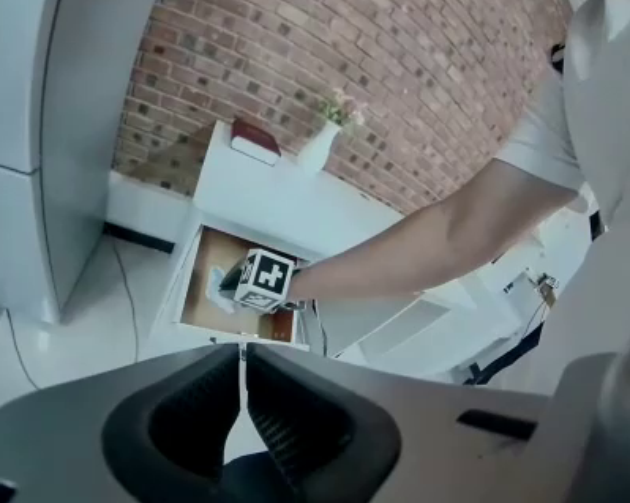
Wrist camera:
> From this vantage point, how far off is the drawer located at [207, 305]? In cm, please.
58 cm.
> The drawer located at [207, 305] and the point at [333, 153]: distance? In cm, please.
94 cm.
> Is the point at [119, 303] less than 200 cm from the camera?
Yes.
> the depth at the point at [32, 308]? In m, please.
0.48 m.
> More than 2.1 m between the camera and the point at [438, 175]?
No.
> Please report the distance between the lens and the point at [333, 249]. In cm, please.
65 cm.
